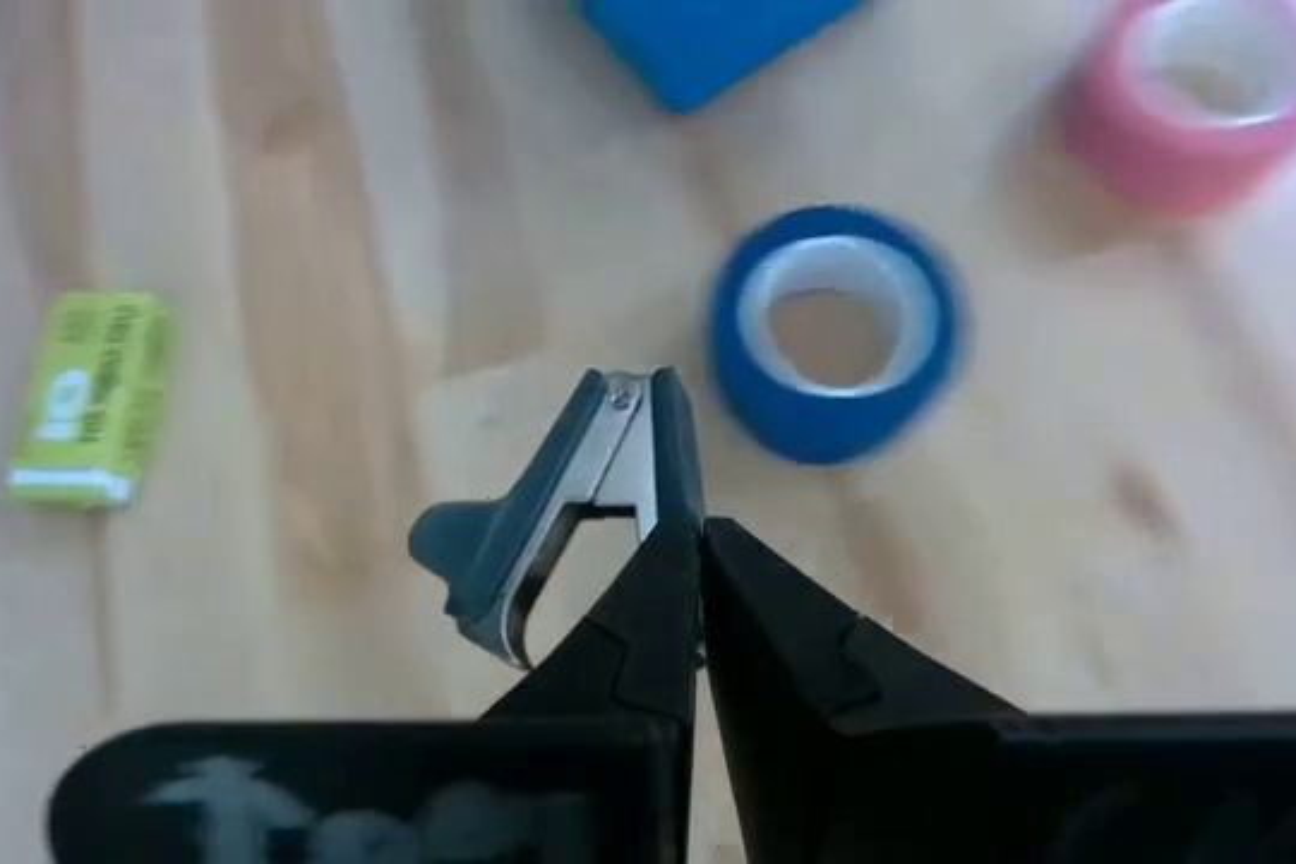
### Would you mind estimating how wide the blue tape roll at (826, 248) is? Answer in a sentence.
I'd say 61 mm.

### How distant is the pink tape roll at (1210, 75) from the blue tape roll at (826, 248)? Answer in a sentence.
It comes to 122 mm.

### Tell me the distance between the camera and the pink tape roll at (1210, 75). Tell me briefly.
Somewhere near 211 mm.

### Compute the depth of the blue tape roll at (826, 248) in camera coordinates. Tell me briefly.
Around 194 mm.

